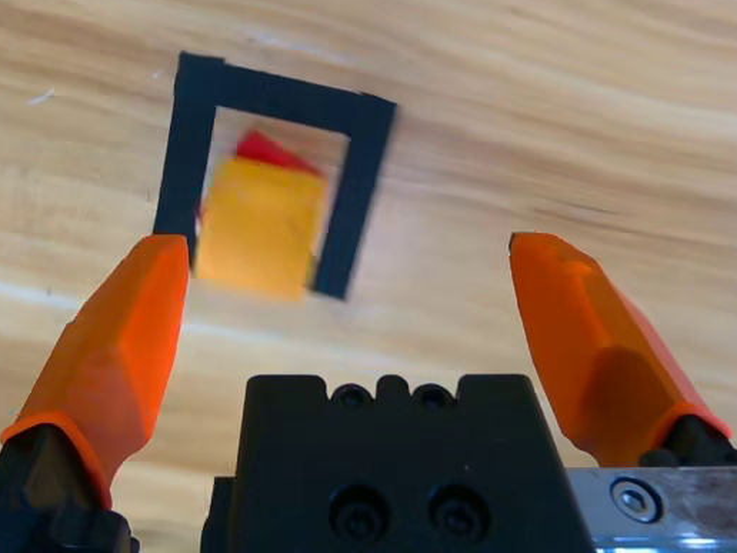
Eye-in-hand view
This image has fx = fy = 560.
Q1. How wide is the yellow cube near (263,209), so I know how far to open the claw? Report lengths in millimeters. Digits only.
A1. 39

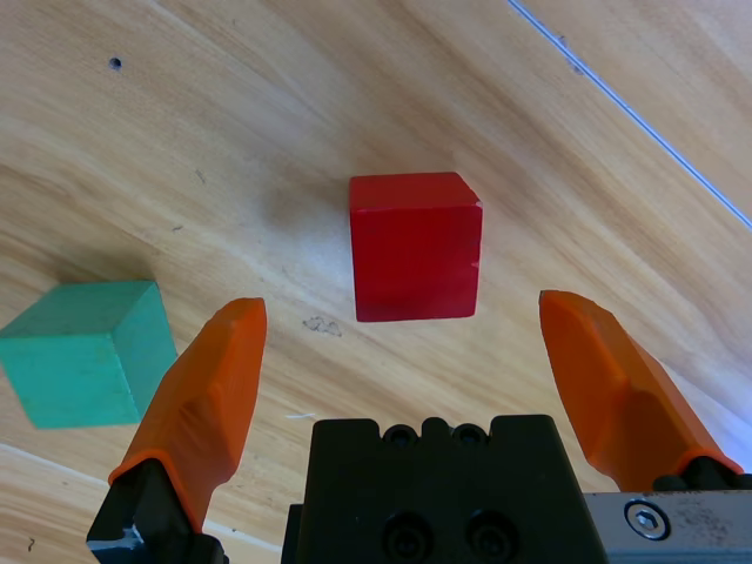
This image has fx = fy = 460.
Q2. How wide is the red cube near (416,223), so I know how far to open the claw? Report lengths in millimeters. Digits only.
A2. 39

